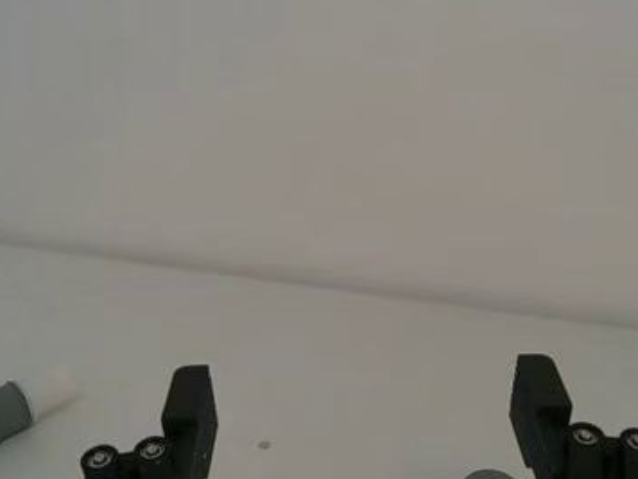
In terms of distance to the camera, between the spot at (149, 128) and the spot at (461, 388) the larger belongs to the spot at (149, 128).
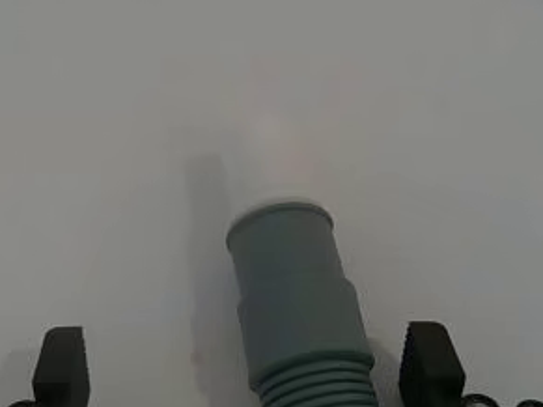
In terms of distance to the camera, between the spot at (540, 120) and the spot at (139, 258) the larger belongs to the spot at (540, 120).
